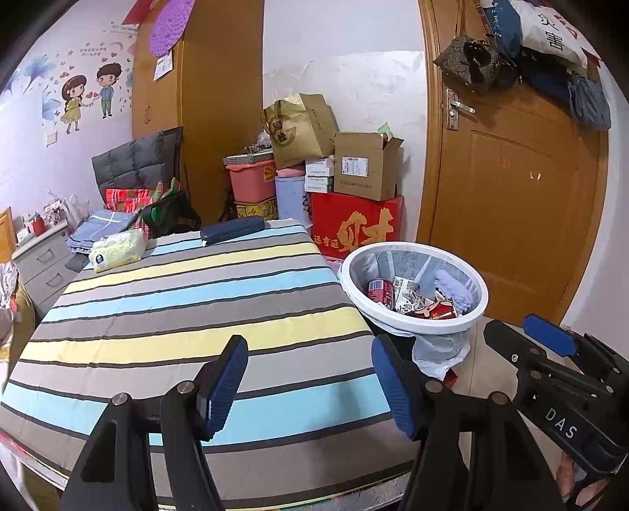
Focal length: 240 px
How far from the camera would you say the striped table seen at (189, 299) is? 312 mm
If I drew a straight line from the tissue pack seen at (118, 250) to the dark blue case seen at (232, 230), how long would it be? 263 mm
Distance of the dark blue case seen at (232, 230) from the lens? 488 mm
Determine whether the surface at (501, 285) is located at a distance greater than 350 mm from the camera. Yes
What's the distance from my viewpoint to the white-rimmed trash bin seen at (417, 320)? 258 mm
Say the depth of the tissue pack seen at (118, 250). 388 mm
